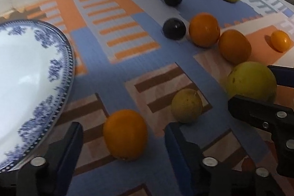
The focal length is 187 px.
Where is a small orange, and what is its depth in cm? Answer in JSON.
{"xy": [125, 134], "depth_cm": 11.5}
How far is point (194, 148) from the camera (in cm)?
8.4
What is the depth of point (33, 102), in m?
0.15
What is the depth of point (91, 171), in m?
0.12
